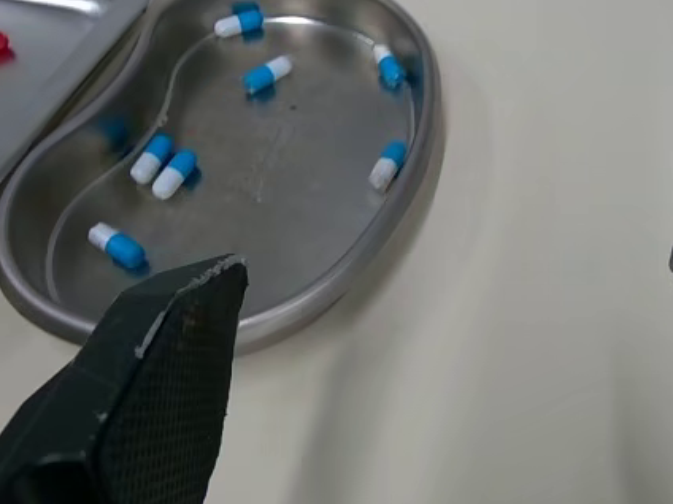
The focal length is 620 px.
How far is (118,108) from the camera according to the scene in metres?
0.219

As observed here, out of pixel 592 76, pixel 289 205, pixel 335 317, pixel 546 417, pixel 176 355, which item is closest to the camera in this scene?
pixel 176 355

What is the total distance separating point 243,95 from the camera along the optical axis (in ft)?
0.790

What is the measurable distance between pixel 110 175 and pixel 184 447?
0.154 m

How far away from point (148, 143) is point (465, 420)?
142 mm

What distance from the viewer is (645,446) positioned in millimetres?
156

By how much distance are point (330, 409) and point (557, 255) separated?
0.085 m

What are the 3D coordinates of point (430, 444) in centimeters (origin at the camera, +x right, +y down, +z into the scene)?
(2.4, 4.9, 16.0)

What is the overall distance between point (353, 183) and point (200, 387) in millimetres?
139

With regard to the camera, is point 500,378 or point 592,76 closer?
point 500,378

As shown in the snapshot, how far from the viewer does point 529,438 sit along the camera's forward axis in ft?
0.522

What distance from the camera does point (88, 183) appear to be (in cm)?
20.8

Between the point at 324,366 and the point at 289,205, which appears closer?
the point at 324,366

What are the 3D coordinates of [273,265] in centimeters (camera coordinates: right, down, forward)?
(-1.9, 0.4, 19.4)

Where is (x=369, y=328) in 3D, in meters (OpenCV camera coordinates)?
(0.010, 0.022, 0.179)

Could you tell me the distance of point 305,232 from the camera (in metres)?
0.202

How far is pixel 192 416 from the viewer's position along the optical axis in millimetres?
80

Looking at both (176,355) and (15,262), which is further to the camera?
(15,262)

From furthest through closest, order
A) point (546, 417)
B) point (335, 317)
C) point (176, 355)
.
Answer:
point (335, 317)
point (546, 417)
point (176, 355)

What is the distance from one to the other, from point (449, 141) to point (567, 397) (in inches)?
4.00

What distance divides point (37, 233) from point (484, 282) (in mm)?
134

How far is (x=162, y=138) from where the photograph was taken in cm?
22.2

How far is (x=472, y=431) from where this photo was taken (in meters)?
0.161
